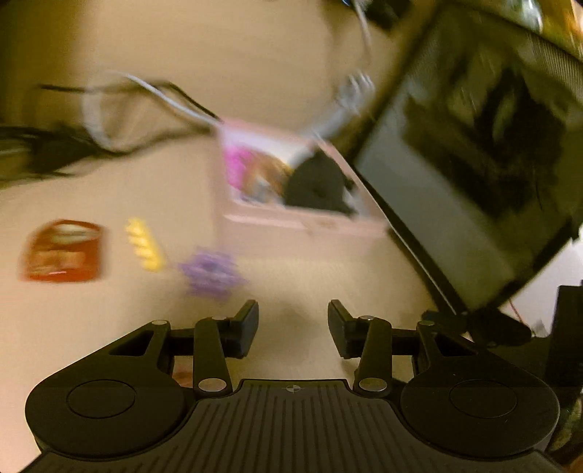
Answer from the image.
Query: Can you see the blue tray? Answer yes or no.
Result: No.
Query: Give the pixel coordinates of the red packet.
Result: (63, 250)
